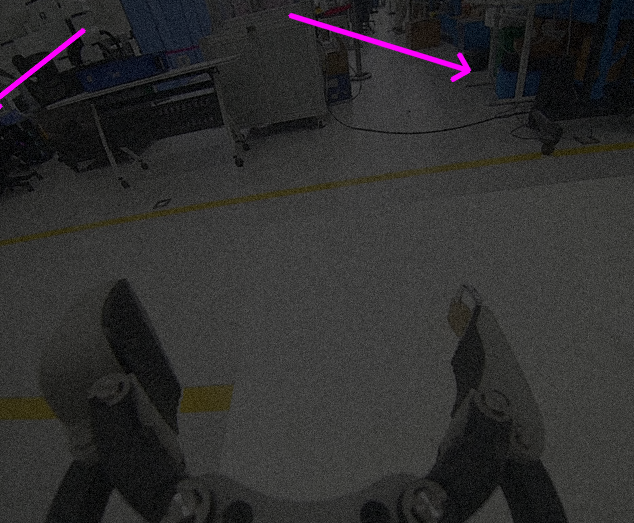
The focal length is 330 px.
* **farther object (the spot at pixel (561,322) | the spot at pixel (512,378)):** The spot at pixel (561,322)
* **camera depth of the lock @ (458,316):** 0.32 metres
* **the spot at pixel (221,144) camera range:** 3.34 metres
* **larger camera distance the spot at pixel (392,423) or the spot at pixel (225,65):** The spot at pixel (225,65)
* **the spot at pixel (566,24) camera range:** 2.45 metres
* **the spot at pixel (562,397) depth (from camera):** 0.26 metres
